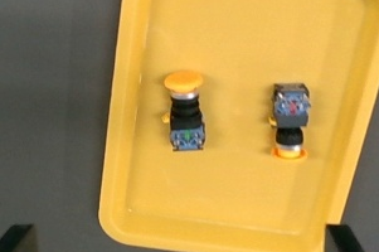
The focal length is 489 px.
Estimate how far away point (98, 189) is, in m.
0.558
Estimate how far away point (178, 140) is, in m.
0.509
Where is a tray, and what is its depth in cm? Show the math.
Location: (238, 18)
Edge pixels: (113, 87), (367, 130)
Size in pixels = sqrt((367 - 113)^2 + (130 - 87)^2) = 258 px
Physical size ≈ 26.6 cm
Depth = focal length * physical size / size in pixels = 489 * 26.6 / 258 = 50.4 cm
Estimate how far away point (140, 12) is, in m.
0.477
